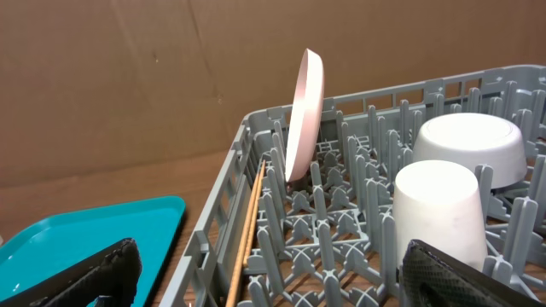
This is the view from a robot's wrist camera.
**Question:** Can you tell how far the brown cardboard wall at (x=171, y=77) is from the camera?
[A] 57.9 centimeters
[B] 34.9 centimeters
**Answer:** A

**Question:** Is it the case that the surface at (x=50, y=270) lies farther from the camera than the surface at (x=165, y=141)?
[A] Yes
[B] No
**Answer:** B

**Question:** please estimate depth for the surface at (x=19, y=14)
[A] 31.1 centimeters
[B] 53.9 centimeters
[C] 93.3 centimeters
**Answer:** B

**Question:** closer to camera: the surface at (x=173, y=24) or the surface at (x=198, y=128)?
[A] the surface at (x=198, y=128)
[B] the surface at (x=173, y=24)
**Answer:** B

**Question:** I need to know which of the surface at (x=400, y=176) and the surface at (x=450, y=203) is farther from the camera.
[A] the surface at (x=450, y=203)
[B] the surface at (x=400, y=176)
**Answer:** B

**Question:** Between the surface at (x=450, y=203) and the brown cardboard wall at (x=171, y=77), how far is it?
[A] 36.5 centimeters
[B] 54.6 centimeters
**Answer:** B

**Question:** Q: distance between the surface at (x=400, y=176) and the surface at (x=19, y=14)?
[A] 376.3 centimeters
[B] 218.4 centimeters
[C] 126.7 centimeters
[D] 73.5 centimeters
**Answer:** D

